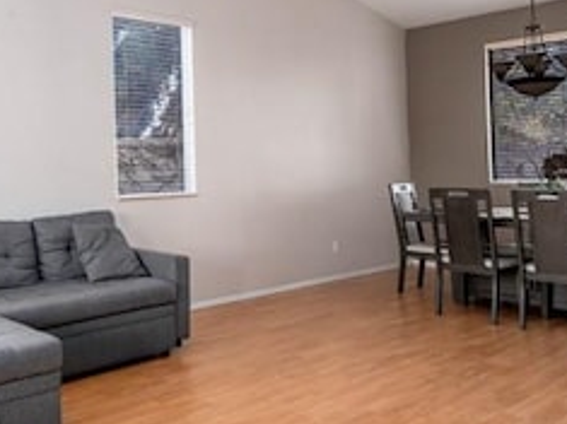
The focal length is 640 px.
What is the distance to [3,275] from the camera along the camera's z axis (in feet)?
12.2

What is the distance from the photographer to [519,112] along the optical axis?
737 centimetres

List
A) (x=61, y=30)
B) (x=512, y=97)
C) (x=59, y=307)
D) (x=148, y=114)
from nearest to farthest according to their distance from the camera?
1. (x=59, y=307)
2. (x=61, y=30)
3. (x=148, y=114)
4. (x=512, y=97)

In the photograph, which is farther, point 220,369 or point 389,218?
point 389,218

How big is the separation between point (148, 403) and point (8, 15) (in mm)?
2650

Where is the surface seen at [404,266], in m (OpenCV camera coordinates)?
(0.98, 0.46, 6.39)

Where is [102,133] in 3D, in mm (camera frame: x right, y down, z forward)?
(-1368, -590, 4670)

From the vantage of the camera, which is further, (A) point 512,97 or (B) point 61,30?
(A) point 512,97

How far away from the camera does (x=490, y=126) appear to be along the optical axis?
7.56m

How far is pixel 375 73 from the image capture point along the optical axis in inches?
299

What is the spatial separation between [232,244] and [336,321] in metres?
1.13

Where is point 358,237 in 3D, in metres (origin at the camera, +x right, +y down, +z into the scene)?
(0.69, 0.24, 7.35)

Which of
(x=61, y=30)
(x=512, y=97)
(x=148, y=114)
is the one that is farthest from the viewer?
(x=512, y=97)

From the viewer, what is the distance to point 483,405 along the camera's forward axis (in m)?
3.63

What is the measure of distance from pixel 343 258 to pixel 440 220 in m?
1.66

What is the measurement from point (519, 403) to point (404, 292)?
274 centimetres

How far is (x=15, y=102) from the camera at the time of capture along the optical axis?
4.05 metres

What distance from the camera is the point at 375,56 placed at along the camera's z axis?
24.9ft

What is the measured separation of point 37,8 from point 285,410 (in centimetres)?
302

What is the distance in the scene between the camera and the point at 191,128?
5.41m

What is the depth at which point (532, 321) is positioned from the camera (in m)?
5.48

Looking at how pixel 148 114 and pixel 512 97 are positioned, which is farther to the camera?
pixel 512 97

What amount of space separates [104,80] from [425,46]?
4.39m
